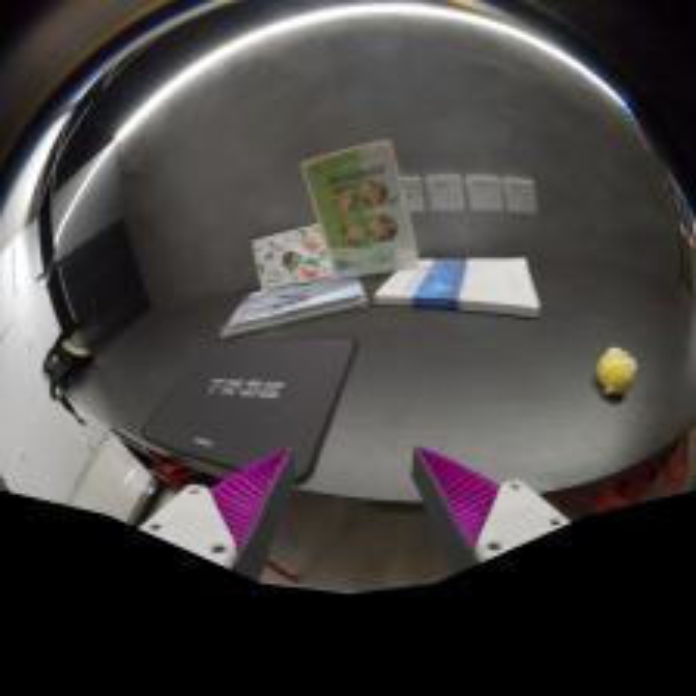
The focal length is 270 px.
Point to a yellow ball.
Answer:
[616, 371]

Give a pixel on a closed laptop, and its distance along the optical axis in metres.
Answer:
[234,399], 0.345 metres

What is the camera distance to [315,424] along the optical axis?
28.3 cm

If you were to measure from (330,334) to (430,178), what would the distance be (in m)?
0.453

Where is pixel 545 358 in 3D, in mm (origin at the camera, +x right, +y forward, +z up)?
(263, 293, -16)

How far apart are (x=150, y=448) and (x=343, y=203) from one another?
618 millimetres

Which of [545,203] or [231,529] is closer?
[231,529]

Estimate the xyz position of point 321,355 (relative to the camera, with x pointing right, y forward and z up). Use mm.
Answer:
(-39, 395, -12)

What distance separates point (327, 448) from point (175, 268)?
0.956 metres

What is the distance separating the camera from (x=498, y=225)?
1.838ft

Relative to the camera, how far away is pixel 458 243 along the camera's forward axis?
0.619 m

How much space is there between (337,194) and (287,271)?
0.838 ft

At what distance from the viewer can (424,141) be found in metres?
0.492

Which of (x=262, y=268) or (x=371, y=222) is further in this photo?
(x=262, y=268)

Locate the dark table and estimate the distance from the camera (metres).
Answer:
[467,389], 0.286 metres

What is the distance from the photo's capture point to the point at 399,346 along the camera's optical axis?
0.385 metres

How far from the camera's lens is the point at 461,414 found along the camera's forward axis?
0.258 m

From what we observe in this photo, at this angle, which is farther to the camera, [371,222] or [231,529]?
[371,222]

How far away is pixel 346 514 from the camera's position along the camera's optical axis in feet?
3.700

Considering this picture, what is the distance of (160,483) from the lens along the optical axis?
53.20 inches
